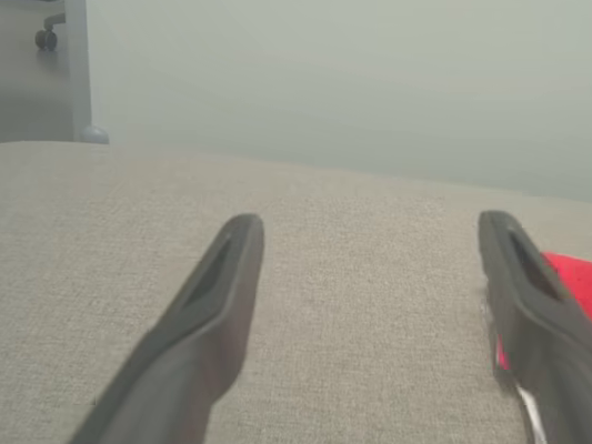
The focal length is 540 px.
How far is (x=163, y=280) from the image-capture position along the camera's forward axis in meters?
0.334

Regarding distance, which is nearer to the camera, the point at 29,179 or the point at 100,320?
the point at 100,320

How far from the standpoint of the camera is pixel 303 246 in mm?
374

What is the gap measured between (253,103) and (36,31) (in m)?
1.907

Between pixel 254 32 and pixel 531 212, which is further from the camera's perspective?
pixel 254 32

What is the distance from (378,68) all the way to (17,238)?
0.548 meters

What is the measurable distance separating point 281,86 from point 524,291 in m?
0.757

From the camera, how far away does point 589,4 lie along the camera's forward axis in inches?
26.67

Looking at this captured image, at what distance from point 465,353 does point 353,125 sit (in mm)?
572

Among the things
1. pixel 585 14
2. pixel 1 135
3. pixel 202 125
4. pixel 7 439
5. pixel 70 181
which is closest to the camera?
pixel 7 439

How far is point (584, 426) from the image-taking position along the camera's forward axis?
61mm

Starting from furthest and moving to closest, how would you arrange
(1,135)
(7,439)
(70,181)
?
(1,135)
(70,181)
(7,439)

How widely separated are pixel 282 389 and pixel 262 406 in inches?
0.52

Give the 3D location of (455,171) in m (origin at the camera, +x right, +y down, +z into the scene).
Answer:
(0.254, -0.079, 0.831)

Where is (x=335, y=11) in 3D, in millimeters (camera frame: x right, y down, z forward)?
(56, -292, 737)

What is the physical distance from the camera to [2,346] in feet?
0.936

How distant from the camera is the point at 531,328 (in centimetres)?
7.5

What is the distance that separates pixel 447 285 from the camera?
34.6 cm

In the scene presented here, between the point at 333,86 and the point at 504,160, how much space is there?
0.959 feet

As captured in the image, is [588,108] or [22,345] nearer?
[22,345]

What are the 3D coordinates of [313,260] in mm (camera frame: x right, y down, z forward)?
(13, 25, 362)

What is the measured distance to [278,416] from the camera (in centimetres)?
25.4

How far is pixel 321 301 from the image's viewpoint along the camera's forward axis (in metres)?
0.325
